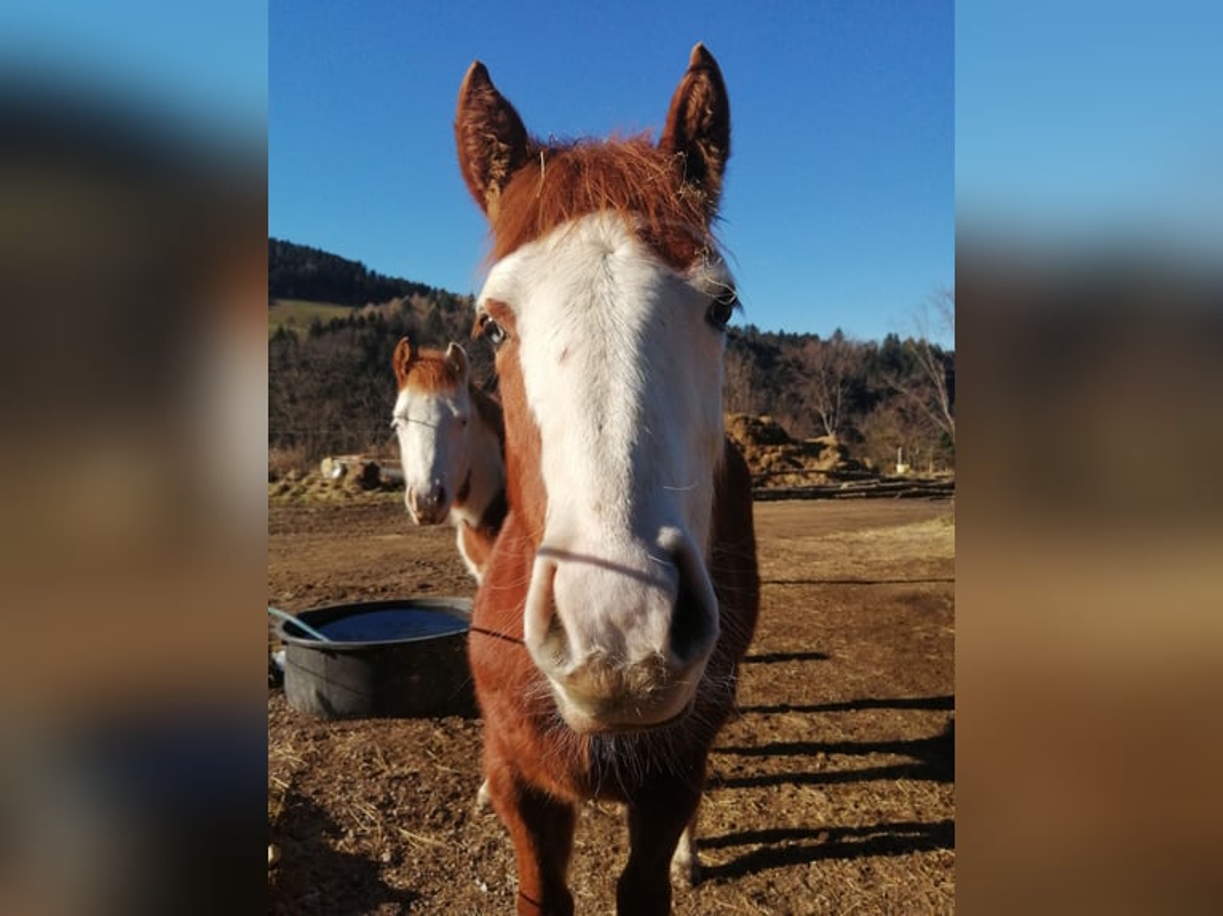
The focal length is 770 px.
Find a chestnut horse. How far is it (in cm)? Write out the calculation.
Position in the image: (449, 449)
Edges: (411, 340), (478, 580)
Size in the image = sqrt((478 - 411)**2 + (580 - 340)**2) = 249 px
Actual size ~ 104.7 cm
Depth = focal length * actual size / size in the image = 770 * 104.7 / 249 = 323.8 cm
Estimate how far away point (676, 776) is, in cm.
153.3
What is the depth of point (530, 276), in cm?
124.8
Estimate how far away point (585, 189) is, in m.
1.298
